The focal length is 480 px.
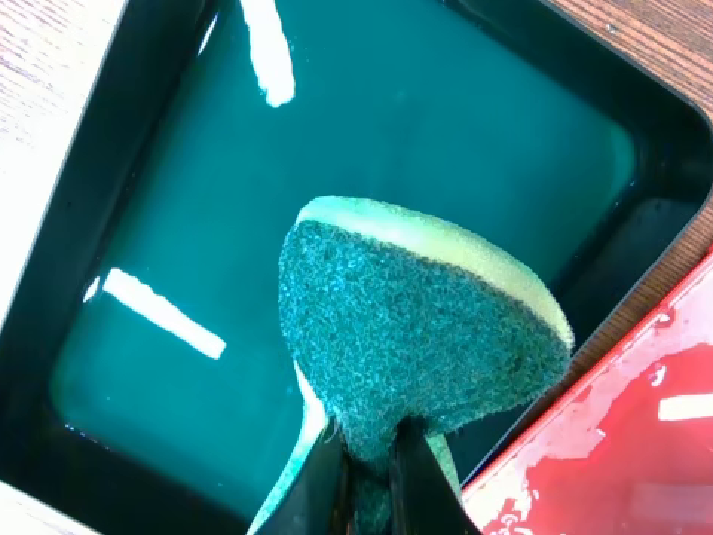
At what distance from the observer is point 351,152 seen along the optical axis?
0.639 feet

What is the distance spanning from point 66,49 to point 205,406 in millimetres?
166

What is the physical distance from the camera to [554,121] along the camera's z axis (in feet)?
0.597

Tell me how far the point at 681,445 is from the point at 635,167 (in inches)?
5.21

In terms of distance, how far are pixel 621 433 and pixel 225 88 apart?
0.755 ft

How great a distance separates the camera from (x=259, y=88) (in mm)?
192

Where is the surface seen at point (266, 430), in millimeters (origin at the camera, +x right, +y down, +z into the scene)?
(-44, 80, 237)

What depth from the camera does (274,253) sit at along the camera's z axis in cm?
21.1

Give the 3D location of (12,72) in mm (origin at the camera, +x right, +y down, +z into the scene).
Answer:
(-141, -80, 201)

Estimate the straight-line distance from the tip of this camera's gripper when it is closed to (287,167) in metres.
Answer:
0.132

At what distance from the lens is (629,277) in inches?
6.41

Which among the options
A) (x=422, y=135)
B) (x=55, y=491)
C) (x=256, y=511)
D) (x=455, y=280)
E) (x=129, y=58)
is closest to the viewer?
(x=455, y=280)

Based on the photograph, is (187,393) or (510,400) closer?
(510,400)

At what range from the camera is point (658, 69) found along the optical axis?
6.89 inches

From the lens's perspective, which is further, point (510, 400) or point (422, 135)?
point (422, 135)

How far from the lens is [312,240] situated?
8.2 cm

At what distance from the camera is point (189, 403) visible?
237 mm

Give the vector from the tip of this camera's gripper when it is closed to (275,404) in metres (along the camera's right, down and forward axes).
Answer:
(-0.041, 0.032, 0.137)

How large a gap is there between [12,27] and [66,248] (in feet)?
0.298

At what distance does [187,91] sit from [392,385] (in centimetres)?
16.2

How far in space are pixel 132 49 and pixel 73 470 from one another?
0.634ft

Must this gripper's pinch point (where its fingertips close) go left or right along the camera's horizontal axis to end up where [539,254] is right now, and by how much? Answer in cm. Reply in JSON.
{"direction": "right", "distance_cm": 7.4}

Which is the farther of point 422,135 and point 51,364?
point 51,364

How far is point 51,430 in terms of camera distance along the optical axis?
0.793ft

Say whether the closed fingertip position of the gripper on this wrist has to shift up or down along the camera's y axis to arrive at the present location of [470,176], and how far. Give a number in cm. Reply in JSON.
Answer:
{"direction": "up", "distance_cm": 7.1}

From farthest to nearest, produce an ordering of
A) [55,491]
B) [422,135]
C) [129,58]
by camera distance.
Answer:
[55,491] > [422,135] > [129,58]

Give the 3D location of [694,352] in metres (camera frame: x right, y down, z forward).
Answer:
(0.147, 0.037, 0.202)
